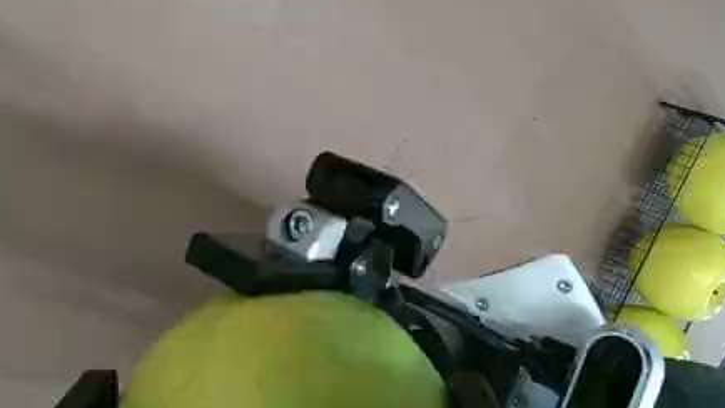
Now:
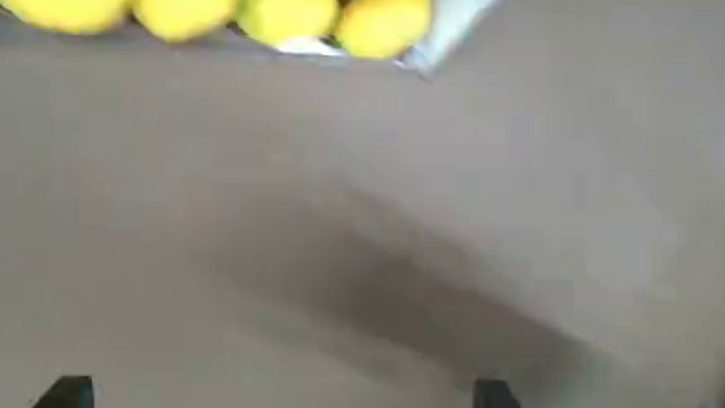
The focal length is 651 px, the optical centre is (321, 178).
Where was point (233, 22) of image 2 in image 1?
out of view
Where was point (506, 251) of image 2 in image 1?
[332, 46]
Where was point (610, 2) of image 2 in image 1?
out of view
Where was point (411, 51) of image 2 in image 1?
out of view
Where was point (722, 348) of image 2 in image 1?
[598, 200]
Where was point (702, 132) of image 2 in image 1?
out of view
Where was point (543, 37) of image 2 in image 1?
out of view
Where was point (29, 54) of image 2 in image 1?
out of view
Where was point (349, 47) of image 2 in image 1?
out of view
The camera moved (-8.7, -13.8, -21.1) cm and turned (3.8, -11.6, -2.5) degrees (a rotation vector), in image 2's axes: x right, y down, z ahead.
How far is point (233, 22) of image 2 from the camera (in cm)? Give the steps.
In image 1: out of view, so can't triangulate
Depth ~ 50.6 cm
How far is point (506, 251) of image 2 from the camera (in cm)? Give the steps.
In image 1: (332, 46)
Lens distortion: small
Corrected for the turn = (332, 46) rotated by (-3.8, 11.6, 2.5) degrees = (470, 91)
Parallax in y = 91 - 251 = -160 px
Pixels from centre = 91 - 178 = -87 px
Depth = (focal length * move down - pixels from centre * move ahead) / parallax = (651 * (-13.8) - (-87) * (-21.1)) / (-160) = (-8983.8 - 1835.7) / (-160) = -10819.5 / (-160) = 67.6 cm
